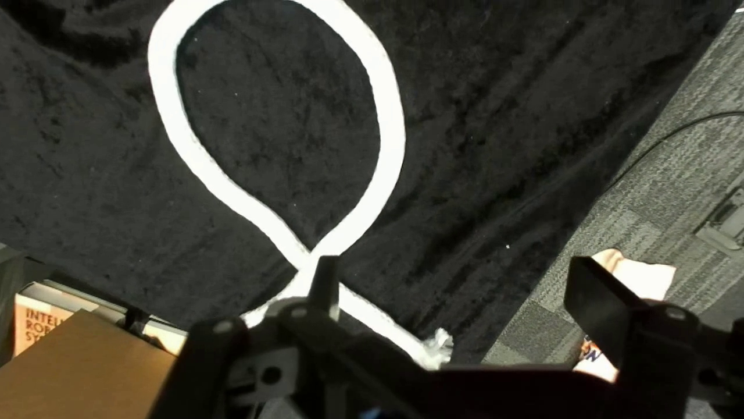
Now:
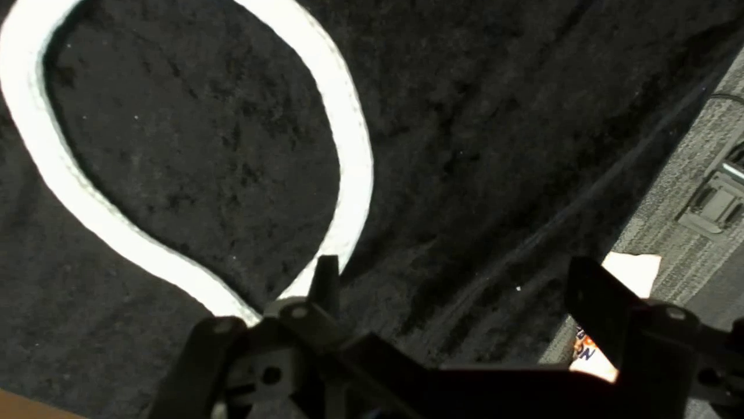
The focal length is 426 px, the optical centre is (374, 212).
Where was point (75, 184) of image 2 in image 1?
[189, 140]
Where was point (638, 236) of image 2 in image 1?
[654, 246]
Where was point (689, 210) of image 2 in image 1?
[708, 225]
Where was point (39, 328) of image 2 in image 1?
[144, 247]
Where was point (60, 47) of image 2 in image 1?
[190, 40]
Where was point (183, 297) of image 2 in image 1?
[254, 232]
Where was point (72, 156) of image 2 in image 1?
[187, 119]
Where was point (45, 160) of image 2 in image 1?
[169, 120]
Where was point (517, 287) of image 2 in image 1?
[507, 246]
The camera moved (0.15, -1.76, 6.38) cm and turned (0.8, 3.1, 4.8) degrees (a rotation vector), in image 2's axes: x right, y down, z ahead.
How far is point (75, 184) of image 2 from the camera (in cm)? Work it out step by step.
Match in image 1: (189, 140)
Lens distortion: small
Corrected for the turn = (189, 140) rotated by (-0.8, -3.1, -4.8) degrees = (156, 161)
Parallax in x = 156 - 75 = 81 px
Pixels from centre = 156 - 374 = -218 px
Depth = (focal length * move right - pixels from centre * move ahead) / parallax = (426 * 0.15 - (-218) * 6.38) / 81 = (63.9 - (-1390.84)) / 81 = 1454.74 / 81 = 18.0 cm
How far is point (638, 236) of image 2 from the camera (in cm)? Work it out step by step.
Match in image 1: (654, 246)
Lens distortion: small
Corrected for the turn = (654, 246) rotated by (-0.8, -3.1, -4.8) degrees = (624, 229)
Parallax in x = 624 - 638 = -14 px
Pixels from centre = 624 - 374 = 250 px
Depth = (focal length * move right - pixels from centre * move ahead) / parallax = (426 * 0.15 - 250 * 6.38) / (-14) = (63.9 - 1595) / (-14) = -1531.1 / (-14) = 109.4 cm
